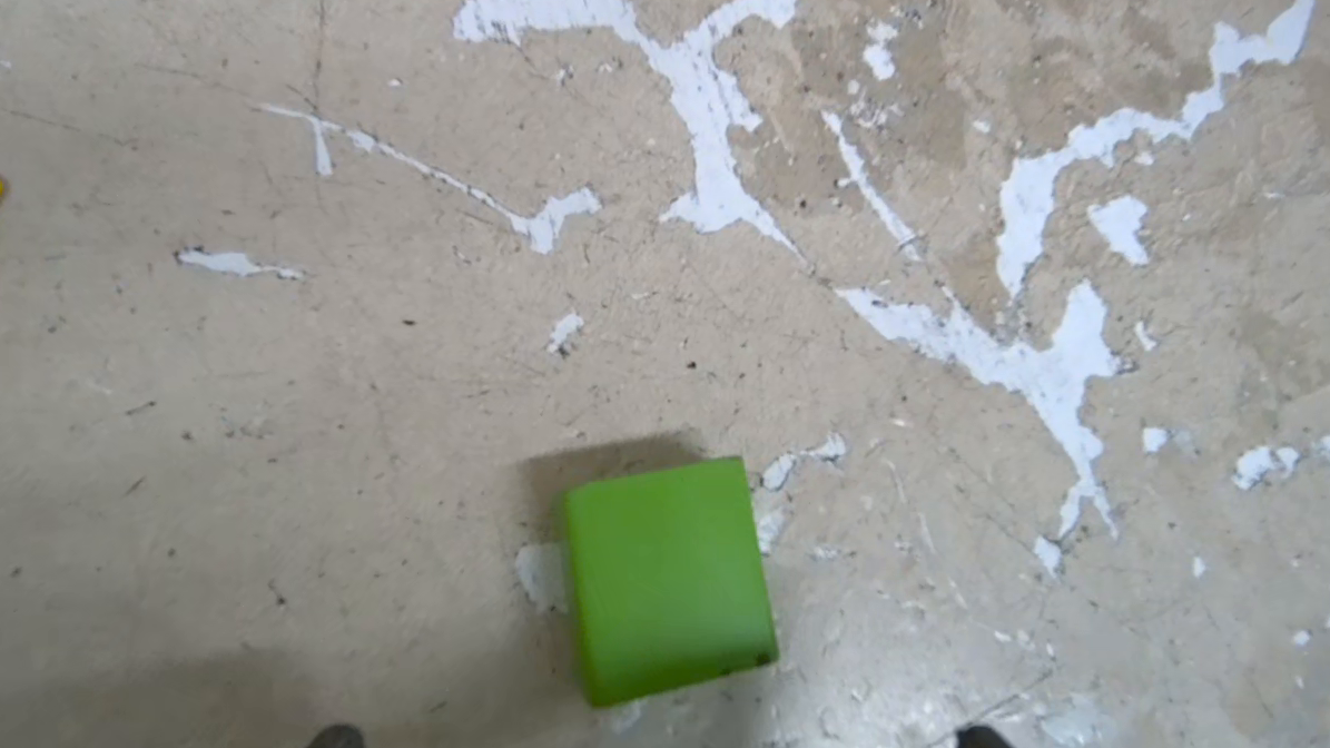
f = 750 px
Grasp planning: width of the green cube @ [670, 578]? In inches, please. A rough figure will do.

1 in

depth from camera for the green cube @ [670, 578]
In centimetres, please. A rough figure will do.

11 cm

